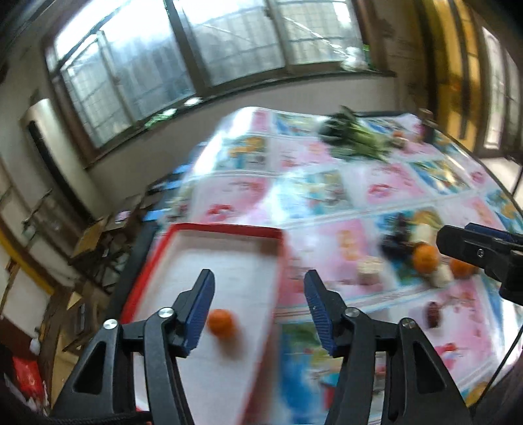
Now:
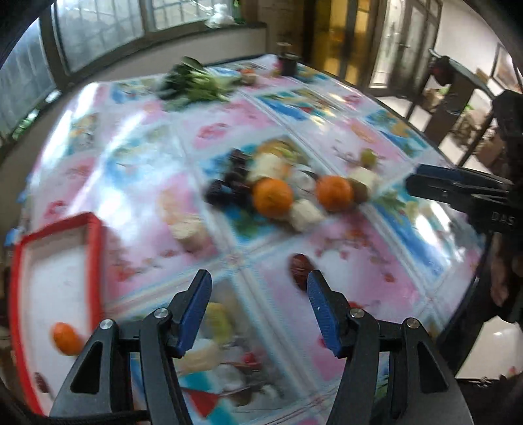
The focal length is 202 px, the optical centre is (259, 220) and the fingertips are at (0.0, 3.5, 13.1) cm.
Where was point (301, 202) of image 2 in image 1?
[441, 266]
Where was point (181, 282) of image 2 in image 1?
[356, 305]
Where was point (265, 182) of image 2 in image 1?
[423, 246]
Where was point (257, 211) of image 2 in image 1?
[413, 266]
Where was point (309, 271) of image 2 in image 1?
[437, 315]
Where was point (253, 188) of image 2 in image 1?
[414, 249]
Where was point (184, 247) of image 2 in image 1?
[362, 280]
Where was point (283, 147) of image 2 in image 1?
[431, 218]
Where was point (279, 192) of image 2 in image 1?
[432, 256]
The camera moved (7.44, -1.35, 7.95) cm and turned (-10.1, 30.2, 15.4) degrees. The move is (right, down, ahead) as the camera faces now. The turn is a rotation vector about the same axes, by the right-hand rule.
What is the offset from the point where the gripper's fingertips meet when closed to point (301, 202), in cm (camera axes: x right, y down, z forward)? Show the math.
In image 1: (441, 266)
Lens distortion: too large to triangulate
Depth ≈ 17.7 cm
Right of the camera ≈ 3.8 cm
Down from the camera ≈ -1.7 cm
From the fingertips = (right, down, depth) - fingertips = (3.8, -1.7, 17.7) - (0.0, 3.5, 13.1) = (3.8, -5.2, 4.6) cm
If I closed now, would that point be between the fingertips? no
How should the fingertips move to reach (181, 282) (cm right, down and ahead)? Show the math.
In image 1: (356, 305)
Lens distortion: too large to triangulate
Depth ≈ 16.3 cm
Right of the camera ≈ -6.8 cm
Down from the camera ≈ 5.4 cm
From the fingertips = (right, down, depth) - fingertips = (-6.8, 5.4, 16.3) - (0.0, 3.5, 13.1) = (-6.8, 1.9, 3.2) cm
If I closed now, would that point be between the fingertips? no
